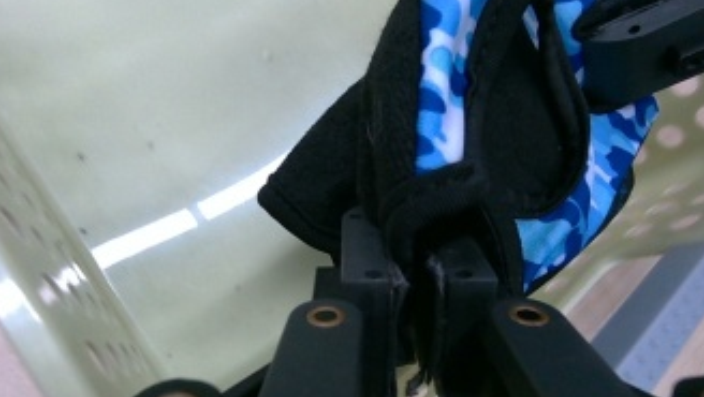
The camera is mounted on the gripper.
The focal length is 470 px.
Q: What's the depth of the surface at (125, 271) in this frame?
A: Approx. 0.148 m
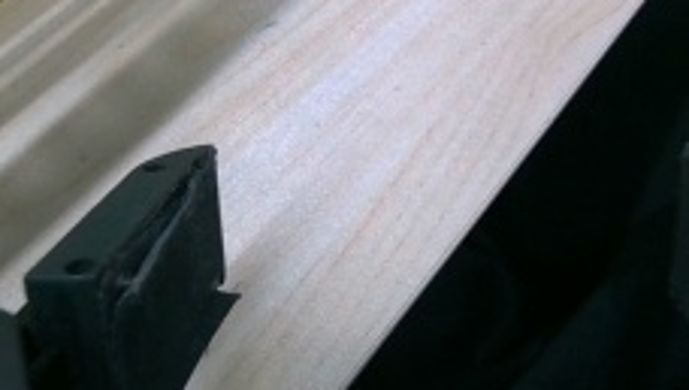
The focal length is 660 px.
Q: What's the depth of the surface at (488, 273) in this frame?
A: Approx. 0.229 m
